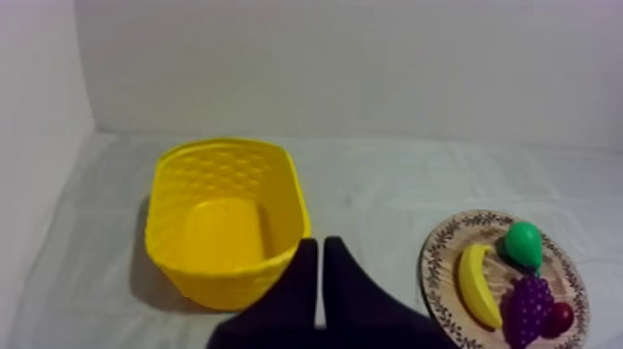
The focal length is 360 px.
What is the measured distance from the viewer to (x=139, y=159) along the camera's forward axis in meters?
0.634

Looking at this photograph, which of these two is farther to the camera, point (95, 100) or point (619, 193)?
point (619, 193)

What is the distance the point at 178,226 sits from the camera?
499 mm

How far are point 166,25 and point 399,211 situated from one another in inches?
21.17

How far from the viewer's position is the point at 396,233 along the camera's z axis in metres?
0.568

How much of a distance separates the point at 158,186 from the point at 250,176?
157mm

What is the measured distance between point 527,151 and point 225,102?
0.755 metres

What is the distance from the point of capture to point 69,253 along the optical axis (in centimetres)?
44.8

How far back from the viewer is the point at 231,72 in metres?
0.652

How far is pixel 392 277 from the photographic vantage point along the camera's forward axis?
1.638 ft

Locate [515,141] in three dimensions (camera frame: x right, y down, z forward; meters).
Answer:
(0.538, -0.094, 0.830)

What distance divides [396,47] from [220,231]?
1.539 ft

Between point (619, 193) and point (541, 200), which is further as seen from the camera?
point (619, 193)

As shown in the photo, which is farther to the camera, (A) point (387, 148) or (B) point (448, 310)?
(A) point (387, 148)

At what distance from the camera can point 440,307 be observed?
456 millimetres

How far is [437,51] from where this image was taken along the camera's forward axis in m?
0.664

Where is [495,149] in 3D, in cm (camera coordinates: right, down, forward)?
(45.3, -6.8, 79.8)

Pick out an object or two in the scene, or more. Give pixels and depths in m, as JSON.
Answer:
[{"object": "yellow basket", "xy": [222, 278], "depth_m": 0.354}]
